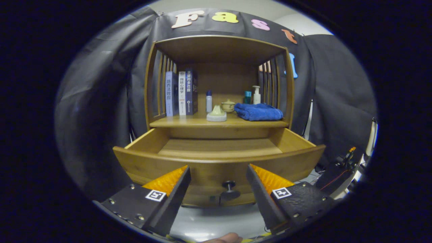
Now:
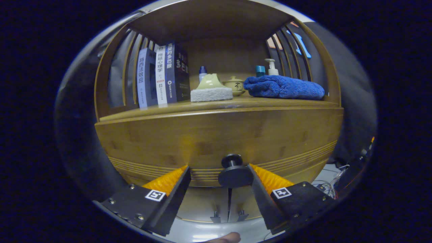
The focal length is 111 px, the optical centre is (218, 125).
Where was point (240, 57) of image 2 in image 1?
[235, 82]
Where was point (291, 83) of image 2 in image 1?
[255, 113]
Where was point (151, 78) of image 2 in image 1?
[174, 95]
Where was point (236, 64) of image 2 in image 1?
[231, 87]
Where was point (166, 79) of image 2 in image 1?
[186, 99]
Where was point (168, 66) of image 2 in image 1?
[188, 90]
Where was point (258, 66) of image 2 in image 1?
[246, 92]
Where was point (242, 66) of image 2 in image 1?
[236, 89]
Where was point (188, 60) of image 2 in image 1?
[198, 81]
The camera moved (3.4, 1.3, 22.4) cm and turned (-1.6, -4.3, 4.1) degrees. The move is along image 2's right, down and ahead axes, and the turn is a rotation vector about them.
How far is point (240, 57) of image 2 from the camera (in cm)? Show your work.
Same point in image 1: (235, 82)
Lens distortion: too large to triangulate
Depth ≈ 41.0 cm
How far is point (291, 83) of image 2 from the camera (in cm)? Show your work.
Same point in image 1: (255, 113)
Lens distortion: too large to triangulate
Depth ≈ 15.4 cm
